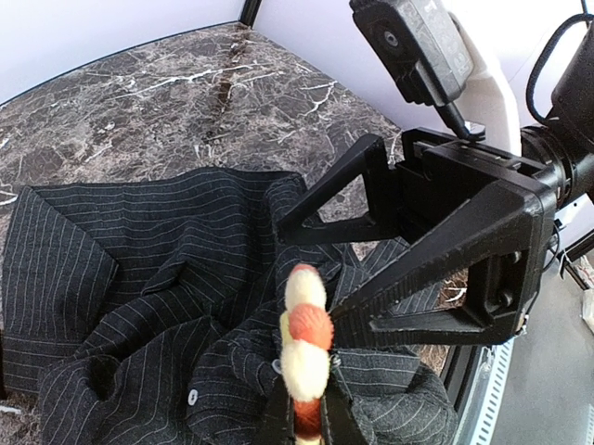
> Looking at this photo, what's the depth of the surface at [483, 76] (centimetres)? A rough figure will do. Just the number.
11
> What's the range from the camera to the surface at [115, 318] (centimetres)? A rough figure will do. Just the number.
23
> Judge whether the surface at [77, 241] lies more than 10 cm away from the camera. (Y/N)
Y
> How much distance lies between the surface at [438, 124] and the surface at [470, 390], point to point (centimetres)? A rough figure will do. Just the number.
51
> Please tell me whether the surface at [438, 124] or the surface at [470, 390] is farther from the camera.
surface at [438, 124]
